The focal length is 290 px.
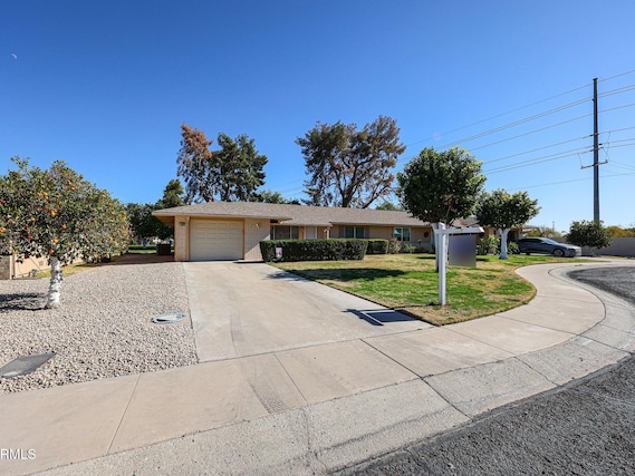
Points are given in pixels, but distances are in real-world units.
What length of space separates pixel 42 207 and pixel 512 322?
9.17m

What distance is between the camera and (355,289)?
8.47 m

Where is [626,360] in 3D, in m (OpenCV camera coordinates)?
(4.30, 1.71, 4.11)

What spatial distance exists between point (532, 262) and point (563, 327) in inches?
554

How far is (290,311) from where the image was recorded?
20.4 feet

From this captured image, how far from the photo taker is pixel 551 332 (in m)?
5.12

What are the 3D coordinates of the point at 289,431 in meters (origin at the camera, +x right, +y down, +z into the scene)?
(-0.24, 1.67, 2.48)

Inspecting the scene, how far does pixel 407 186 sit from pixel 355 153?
23.0m

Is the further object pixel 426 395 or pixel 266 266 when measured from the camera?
pixel 266 266

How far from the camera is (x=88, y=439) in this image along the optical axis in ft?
7.57

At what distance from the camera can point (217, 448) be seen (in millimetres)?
2256

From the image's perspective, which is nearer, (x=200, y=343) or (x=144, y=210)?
(x=200, y=343)

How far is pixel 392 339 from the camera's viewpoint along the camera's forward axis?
4.67 meters

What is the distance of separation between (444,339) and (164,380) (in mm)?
4055

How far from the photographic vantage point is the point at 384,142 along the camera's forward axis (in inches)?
1312

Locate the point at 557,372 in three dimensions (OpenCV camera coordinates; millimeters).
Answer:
(3006, 1694, 3688)

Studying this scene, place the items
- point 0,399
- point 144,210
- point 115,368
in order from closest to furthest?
point 0,399
point 115,368
point 144,210

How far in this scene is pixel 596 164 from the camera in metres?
27.7

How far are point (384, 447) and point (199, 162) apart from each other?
34581 mm

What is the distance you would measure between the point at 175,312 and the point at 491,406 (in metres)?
5.62

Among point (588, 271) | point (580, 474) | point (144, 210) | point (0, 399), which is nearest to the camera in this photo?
point (580, 474)

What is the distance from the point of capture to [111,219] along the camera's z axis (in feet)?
20.9
